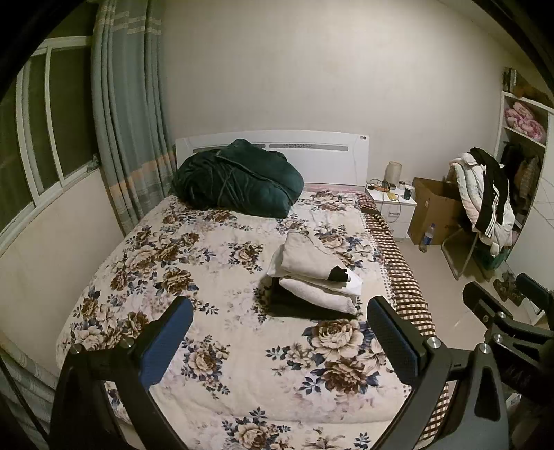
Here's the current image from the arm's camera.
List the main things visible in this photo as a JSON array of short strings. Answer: ["bed", "floral bedding", "dark green bundle", "stack of folded fabric items", "curtain", "window", "bedside cabinet", "brown box", "plastic bottle", "chair with clothes", "shelving with clothes", "shoes", "black gripper parts"]
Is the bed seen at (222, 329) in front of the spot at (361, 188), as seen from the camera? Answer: Yes.
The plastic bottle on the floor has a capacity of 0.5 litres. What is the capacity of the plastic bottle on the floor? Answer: 0.5 litres
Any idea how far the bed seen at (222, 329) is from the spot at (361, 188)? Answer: Approx. 1.67m.
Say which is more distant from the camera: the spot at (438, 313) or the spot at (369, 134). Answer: The spot at (369, 134).
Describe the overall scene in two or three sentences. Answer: This is a bedroom viewed from the foot of a bed with flower-patterned bedding, on which lie a dark green bundle and a small pile of folded fabric. A window and long curtain are on the left, while a bedside cabinet, a box, a chair draped with clothes and open shelving are on the right. Black gripper parts show at the edges of the view.
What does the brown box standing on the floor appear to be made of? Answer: Cardboard
